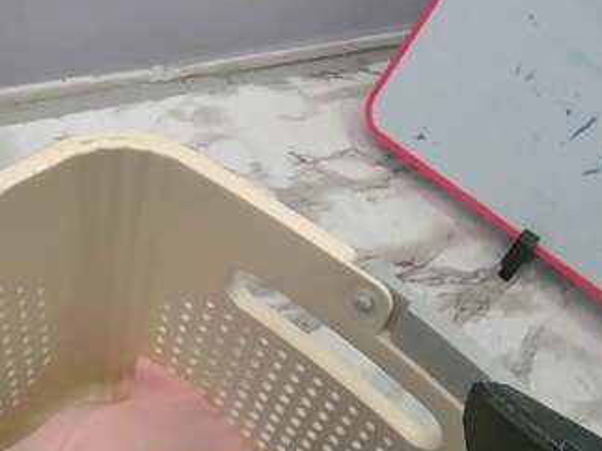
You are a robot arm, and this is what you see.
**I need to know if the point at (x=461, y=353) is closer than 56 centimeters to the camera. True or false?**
true

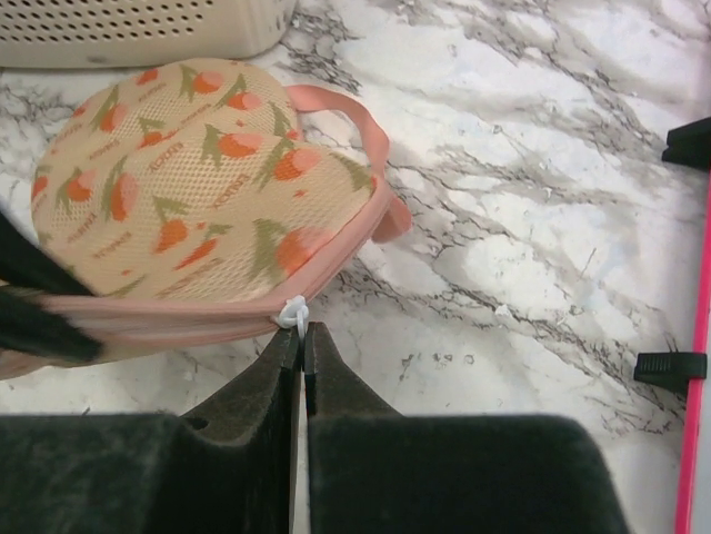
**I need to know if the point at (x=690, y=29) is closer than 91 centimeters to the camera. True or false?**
true

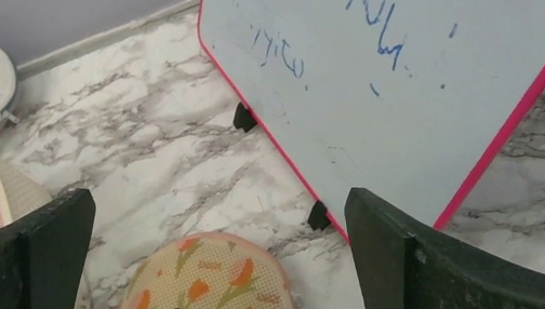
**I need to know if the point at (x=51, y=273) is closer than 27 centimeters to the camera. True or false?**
true

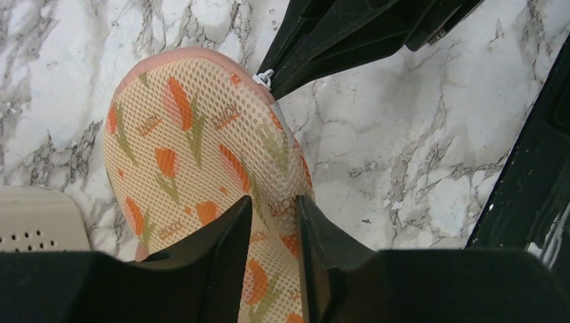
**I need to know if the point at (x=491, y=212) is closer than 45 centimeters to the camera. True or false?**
true

